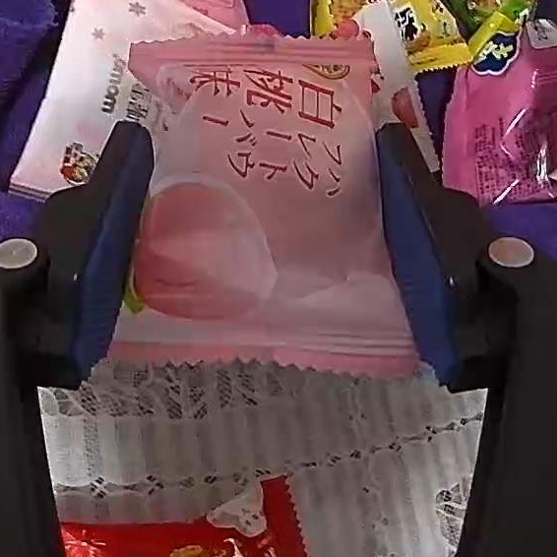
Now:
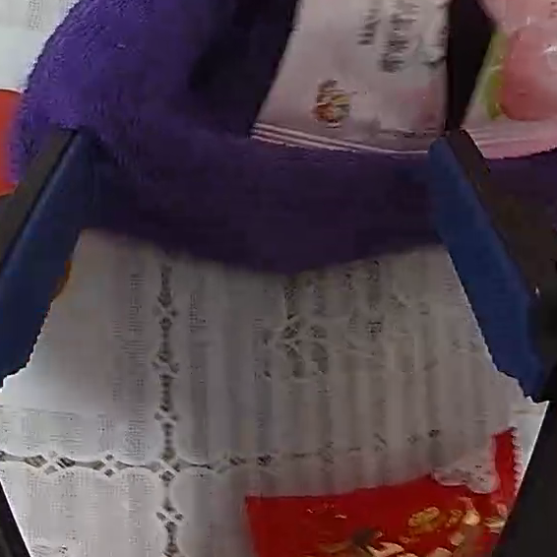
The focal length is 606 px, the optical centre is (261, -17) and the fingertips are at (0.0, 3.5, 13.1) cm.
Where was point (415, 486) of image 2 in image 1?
[187, 525]
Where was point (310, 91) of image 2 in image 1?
[58, 153]
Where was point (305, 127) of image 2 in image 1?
[54, 185]
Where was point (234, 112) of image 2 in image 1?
out of view
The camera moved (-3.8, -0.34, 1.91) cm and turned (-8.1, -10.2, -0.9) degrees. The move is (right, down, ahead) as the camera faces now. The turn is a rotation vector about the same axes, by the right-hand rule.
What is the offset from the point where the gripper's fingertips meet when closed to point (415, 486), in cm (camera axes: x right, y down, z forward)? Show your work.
Match in image 1: (187, 525)
Lens distortion: too large to triangulate
Estimated depth ~ 10.9 cm
Right of the camera ~ 3.9 cm
Down from the camera ~ 12.7 cm
From the fingertips = (right, down, depth) - fingertips = (3.9, 12.7, 10.9) - (0.0, 3.5, 13.1) = (3.9, 9.2, -2.2) cm
Between the fingers? no
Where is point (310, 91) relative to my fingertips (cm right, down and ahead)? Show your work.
Match in image 1: (58, 153)
Lens distortion: too large to triangulate
Estimated depth ~ 14.0 cm
Right of the camera = (x - centre x) * depth / focal length = (310 - 261) * 14.0 / 606 = 1.1 cm
Down from the camera = (y - centre y) * depth / focal length = (91 - (-17)) * 14.0 / 606 = 2.5 cm
From the fingertips = (right, down, depth) - fingertips = (1.1, 2.5, 14.0) - (0.0, 3.5, 13.1) = (1.1, -1.0, 0.9) cm
Between the fingers? maybe
